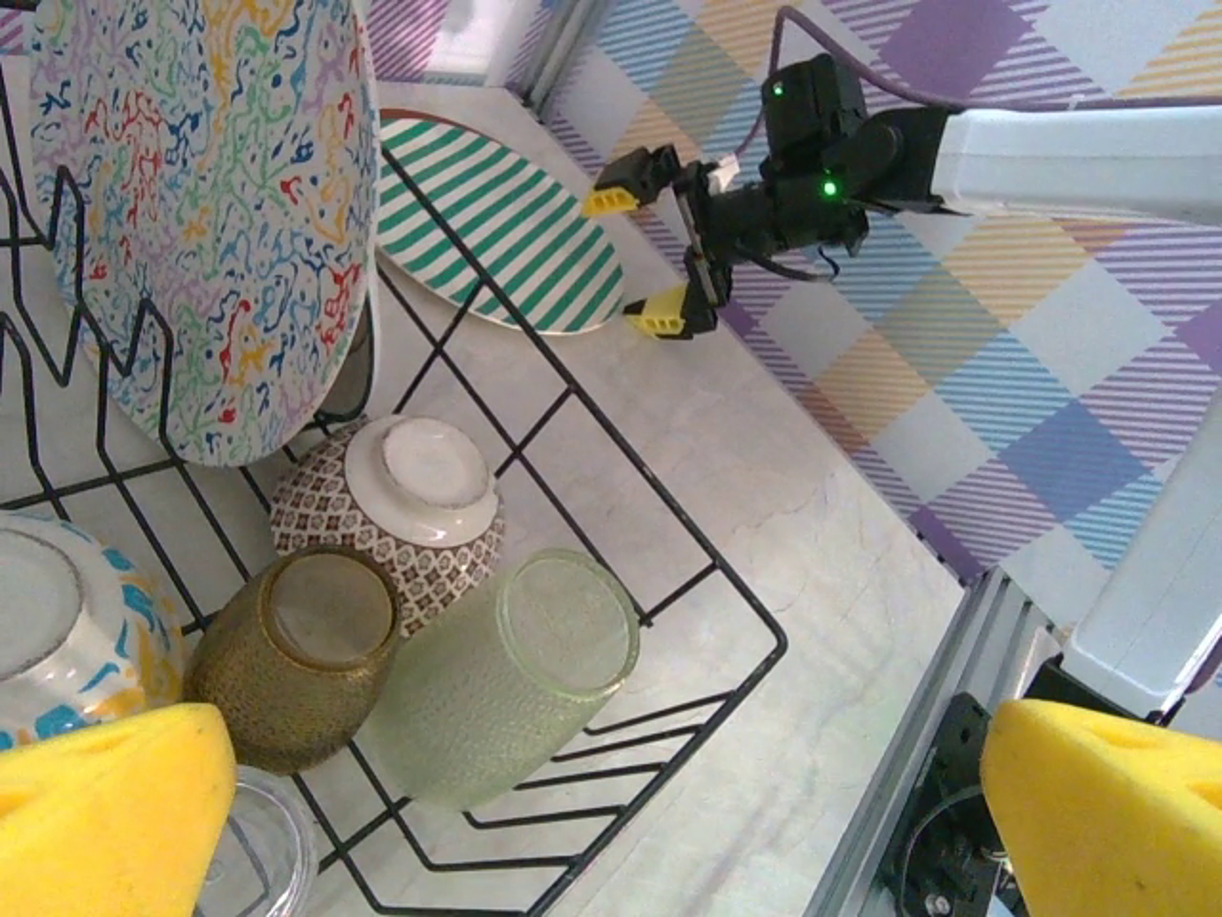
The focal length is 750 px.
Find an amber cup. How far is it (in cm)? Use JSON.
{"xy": [291, 660], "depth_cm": 24.3}
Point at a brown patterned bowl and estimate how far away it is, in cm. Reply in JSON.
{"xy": [396, 488], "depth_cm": 32.6}
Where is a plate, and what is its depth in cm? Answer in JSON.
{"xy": [214, 125], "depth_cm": 30.1}
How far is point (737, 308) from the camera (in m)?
0.838
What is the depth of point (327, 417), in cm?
37.8
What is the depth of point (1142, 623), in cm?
40.5
